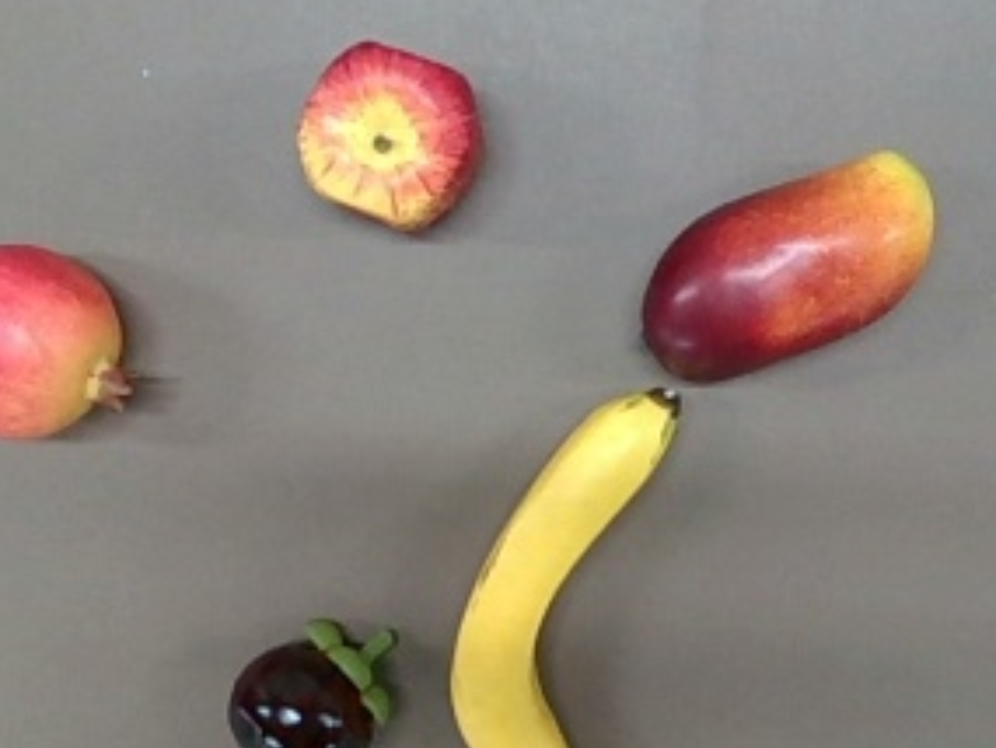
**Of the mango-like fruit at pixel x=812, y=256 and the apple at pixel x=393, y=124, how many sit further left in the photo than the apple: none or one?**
none

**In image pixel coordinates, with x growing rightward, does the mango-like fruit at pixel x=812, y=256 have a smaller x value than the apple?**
no

